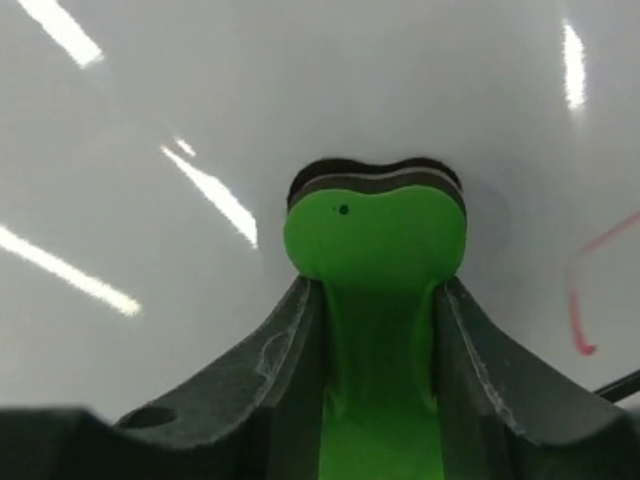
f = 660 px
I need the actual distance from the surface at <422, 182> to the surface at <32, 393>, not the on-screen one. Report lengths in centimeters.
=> 12.4 centimeters
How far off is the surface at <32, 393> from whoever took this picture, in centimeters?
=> 18.7 centimeters
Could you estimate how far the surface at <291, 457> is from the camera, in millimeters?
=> 86 millimeters
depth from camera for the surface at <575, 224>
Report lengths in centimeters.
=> 15.2 centimeters
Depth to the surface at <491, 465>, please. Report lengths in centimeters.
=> 6.4 centimeters
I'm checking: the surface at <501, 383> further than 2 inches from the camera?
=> Yes
